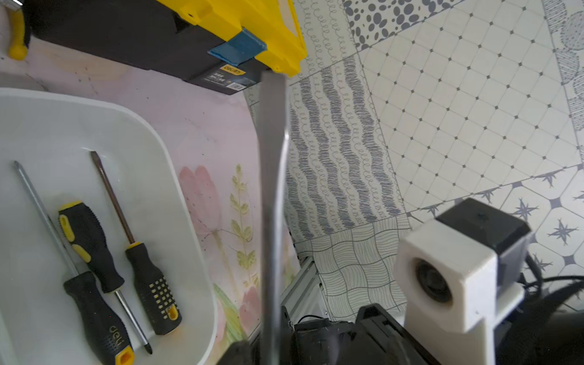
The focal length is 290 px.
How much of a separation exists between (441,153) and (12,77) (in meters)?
0.66

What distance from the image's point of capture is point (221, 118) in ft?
1.86

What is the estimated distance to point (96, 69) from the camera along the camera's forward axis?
1.191 ft

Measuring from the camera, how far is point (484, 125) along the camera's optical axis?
56.3 centimetres

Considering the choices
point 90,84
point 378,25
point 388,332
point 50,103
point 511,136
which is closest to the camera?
point 388,332

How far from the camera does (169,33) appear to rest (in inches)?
13.59

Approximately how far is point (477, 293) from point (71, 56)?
0.42 metres

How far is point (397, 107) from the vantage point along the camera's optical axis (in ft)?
2.06

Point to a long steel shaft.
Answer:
(273, 192)

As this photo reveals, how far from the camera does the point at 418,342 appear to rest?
15.0cm

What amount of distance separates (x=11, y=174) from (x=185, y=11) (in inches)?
7.91

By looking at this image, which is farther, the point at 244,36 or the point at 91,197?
the point at 244,36

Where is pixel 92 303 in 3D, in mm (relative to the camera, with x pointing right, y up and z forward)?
(-169, -98, 260)

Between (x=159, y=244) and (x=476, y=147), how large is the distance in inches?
23.67

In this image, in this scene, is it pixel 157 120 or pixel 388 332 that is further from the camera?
pixel 157 120

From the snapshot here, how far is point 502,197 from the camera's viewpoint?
567 millimetres

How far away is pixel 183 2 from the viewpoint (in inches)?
11.41

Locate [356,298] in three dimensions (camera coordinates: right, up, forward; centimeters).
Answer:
(17.2, -28.6, 73.0)
